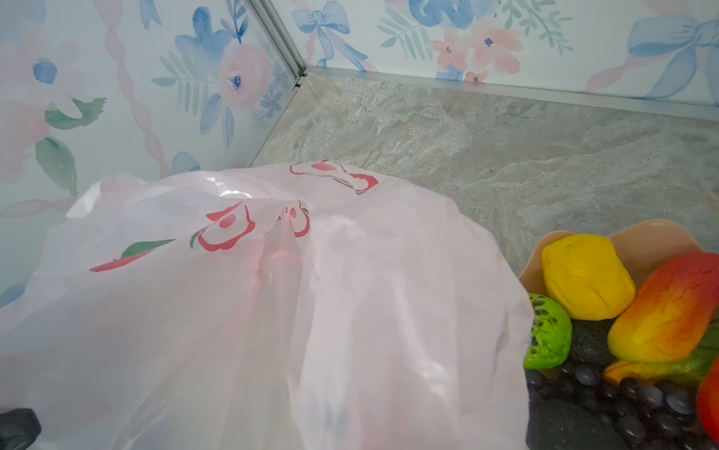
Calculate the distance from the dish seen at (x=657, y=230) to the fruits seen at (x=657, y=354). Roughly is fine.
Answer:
Approximately 124 mm.
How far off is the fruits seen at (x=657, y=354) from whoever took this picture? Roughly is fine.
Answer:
Approximately 286 mm.
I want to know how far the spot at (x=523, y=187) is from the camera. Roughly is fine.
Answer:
Approximately 484 mm.
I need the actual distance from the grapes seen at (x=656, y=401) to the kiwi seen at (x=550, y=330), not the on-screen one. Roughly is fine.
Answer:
Approximately 91 mm.
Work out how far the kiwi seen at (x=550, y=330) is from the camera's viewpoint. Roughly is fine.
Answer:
Approximately 306 mm.
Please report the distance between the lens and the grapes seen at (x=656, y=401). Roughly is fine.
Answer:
Approximately 284 mm.
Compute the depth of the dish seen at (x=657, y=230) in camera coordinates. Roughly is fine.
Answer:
Approximately 349 mm.
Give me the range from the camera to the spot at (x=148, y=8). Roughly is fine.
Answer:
Approximately 551 mm.
